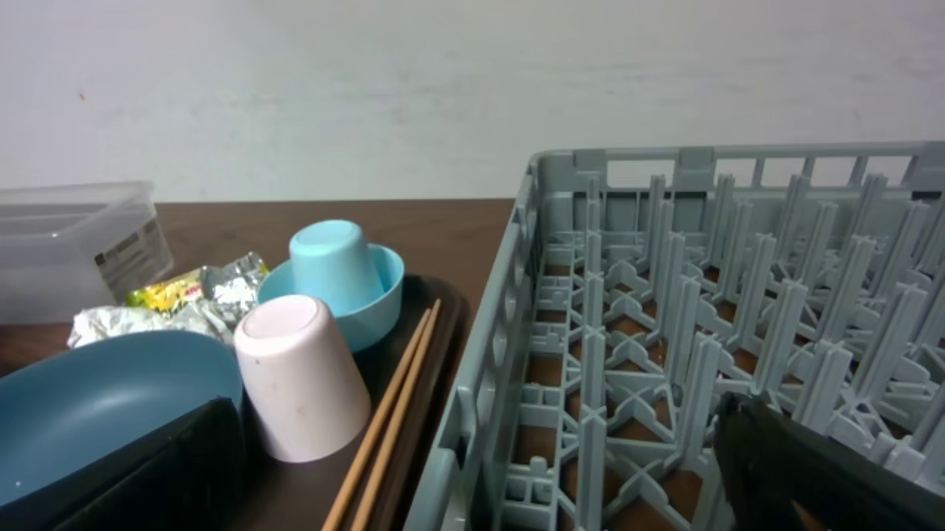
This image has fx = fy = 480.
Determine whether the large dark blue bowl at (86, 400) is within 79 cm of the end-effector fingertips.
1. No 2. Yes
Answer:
2
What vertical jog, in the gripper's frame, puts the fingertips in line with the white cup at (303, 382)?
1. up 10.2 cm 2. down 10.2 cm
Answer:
2
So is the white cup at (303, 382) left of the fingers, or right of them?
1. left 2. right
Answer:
1
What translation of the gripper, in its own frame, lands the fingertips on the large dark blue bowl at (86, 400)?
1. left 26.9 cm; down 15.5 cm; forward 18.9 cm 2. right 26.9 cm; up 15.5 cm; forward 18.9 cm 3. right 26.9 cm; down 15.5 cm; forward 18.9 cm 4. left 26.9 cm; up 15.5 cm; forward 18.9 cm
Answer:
1
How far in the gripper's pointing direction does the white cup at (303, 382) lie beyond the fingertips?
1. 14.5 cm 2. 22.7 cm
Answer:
1
